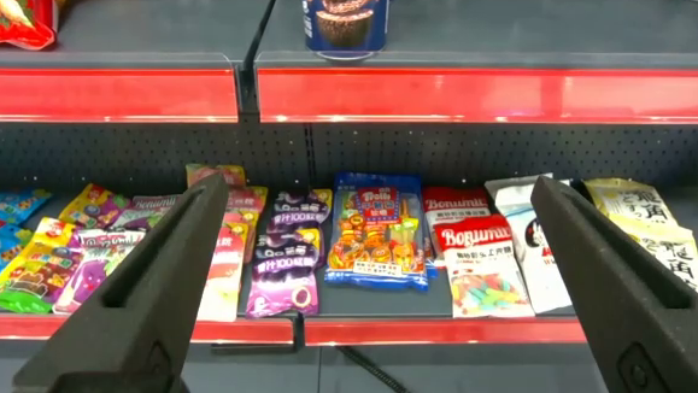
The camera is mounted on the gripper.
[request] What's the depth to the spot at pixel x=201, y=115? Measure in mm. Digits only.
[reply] 313
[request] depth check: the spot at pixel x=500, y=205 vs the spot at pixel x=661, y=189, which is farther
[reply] spot at pixel x=661, y=189
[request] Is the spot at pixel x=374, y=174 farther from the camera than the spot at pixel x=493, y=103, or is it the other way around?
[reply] spot at pixel x=374, y=174
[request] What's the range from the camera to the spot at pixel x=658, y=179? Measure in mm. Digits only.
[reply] 790
